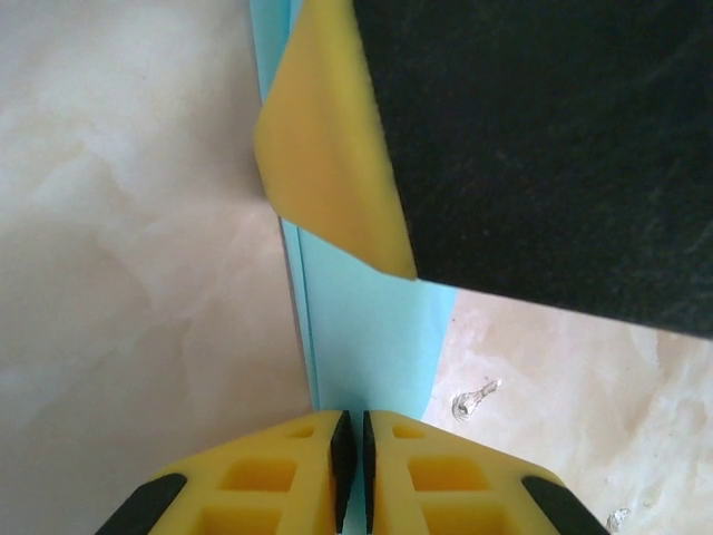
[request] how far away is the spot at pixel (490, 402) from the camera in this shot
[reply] 0.110 m or so.
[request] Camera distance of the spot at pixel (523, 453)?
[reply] Roughly 0.115 m from the viewpoint.
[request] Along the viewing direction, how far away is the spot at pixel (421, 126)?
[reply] 0.046 m, roughly.
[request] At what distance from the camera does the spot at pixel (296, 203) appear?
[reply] Roughly 0.068 m from the viewpoint.
